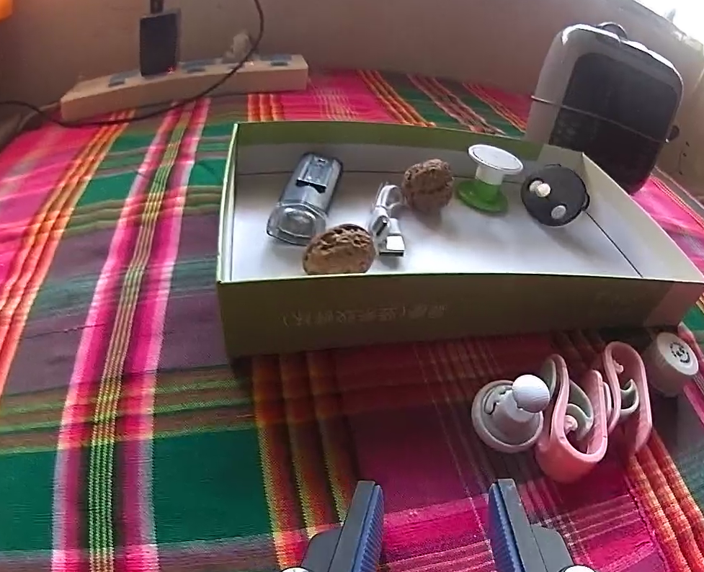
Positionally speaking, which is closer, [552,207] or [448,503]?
[448,503]

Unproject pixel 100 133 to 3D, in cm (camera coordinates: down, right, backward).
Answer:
(-14.2, -22.2, -32.8)

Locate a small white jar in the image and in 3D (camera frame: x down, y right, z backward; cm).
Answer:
(673, 359), at (2.7, 14.1, -15.8)

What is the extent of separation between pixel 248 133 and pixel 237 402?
16.2 cm

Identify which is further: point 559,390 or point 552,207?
point 552,207

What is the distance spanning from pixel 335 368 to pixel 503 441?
0.07 meters

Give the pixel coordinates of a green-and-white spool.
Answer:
(493, 175)

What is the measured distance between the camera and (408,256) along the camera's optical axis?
0.702 ft

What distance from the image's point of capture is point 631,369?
0.15m

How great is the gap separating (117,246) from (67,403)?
9.4cm

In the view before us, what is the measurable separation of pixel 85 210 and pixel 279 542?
0.22 m

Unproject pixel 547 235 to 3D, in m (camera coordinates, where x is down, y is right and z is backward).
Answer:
(-0.034, 0.116, -0.251)

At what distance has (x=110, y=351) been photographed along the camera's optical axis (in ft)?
0.51

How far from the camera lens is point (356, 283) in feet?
0.47

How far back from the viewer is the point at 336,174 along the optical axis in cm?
23.3

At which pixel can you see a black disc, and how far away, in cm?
[554, 193], 25.2 cm

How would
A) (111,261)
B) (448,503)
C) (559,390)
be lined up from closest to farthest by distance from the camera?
(448,503), (559,390), (111,261)

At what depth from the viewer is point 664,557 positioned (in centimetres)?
10.5

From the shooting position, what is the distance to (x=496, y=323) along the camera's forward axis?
0.561 ft

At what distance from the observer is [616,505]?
0.12 m

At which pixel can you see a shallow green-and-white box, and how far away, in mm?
[457, 315], 164 mm

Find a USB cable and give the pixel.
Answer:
(388, 222)
